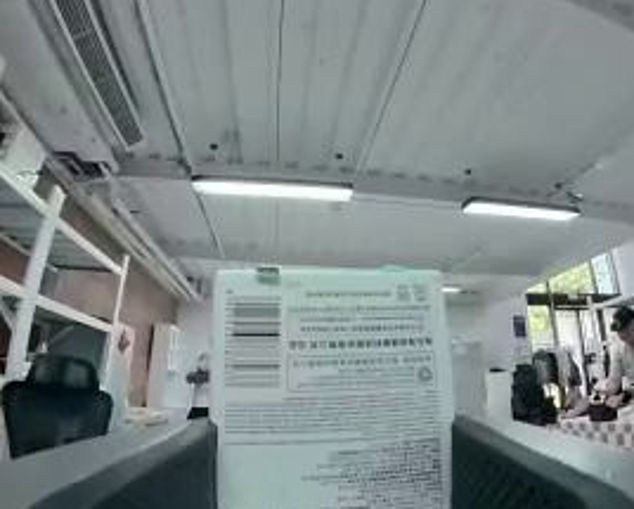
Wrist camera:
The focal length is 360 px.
Q1. Report the depth value at pixel column 268, row 183. A rough figure will do. Use a full sentence.
A1. In camera coordinates, pixel column 268, row 183 has a depth of 262 cm.

Q2. Can you measure pixel column 486, row 157 to pixel column 268, row 183? A rough figure will do. Use a full sentence.
A2. Between pixel column 486, row 157 and pixel column 268, row 183, the distance is 184 cm.

Q3. In this photo, does pixel column 523, row 403 lie less than 1000 cm from the point the shot was taken from? Return a boolean.
A3. true

Q4. quick check: pixel column 285, row 72 or pixel column 486, row 157 closer to cam? Use a full sentence.
A4. Of pixel column 285, row 72 and pixel column 486, row 157, the camera is closer to pixel column 285, row 72.

Q5. Which of pixel column 233, row 65 and pixel column 176, row 237 is at the front, depth-wise? Use a full sentence.
A5. Of pixel column 233, row 65 and pixel column 176, row 237, the shallower in depth is pixel column 233, row 65.

